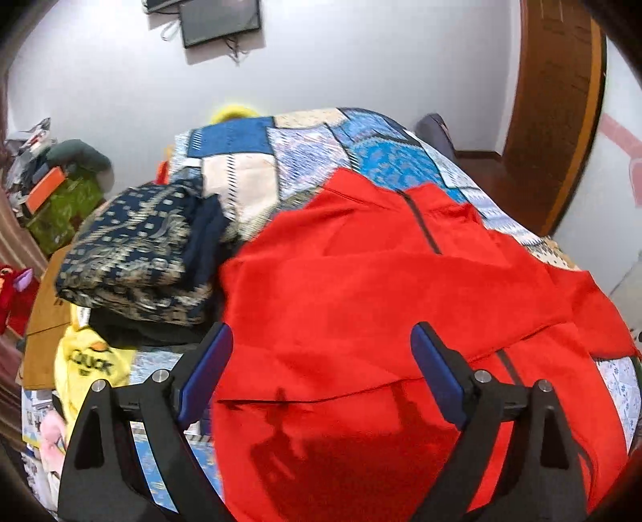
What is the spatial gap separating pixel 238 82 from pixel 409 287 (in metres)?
1.331

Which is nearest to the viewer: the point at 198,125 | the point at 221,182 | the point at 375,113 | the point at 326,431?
the point at 326,431

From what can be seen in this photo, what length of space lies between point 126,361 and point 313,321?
286 mm

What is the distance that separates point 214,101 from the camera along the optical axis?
1042 millimetres

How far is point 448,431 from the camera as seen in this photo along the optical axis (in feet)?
0.474

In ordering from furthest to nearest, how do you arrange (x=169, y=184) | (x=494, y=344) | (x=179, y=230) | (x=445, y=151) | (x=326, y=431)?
1. (x=445, y=151)
2. (x=169, y=184)
3. (x=179, y=230)
4. (x=494, y=344)
5. (x=326, y=431)

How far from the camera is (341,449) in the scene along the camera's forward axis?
0.150 metres

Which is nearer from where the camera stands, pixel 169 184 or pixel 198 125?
pixel 169 184

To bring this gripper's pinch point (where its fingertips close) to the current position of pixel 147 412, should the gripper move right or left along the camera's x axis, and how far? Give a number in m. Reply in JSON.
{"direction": "left", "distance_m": 0.052}

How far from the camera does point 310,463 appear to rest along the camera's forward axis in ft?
0.472

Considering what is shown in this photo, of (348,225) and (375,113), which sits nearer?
(348,225)

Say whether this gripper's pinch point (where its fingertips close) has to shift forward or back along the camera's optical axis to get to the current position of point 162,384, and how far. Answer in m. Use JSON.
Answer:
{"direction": "back", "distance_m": 0.068}

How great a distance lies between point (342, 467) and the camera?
138mm

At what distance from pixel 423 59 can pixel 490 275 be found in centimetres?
153.3

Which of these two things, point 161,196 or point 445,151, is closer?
point 161,196

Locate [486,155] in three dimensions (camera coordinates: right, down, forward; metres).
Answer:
(1.449, -0.900, 1.668)

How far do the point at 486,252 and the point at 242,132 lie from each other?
597 mm

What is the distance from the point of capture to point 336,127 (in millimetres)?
612

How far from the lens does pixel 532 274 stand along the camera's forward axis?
0.281m

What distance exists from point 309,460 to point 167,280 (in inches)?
8.08

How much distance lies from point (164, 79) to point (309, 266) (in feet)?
4.517

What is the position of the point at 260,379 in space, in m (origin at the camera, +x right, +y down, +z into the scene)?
(-0.055, 0.110, 0.200)

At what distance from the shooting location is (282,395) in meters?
0.190

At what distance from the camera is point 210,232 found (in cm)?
29.6

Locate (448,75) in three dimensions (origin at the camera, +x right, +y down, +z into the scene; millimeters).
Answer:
(845, -1223, 1139)

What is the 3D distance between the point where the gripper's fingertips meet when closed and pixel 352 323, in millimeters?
117

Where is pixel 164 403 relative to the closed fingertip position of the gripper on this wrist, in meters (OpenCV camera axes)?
(-0.048, 0.010, -0.076)
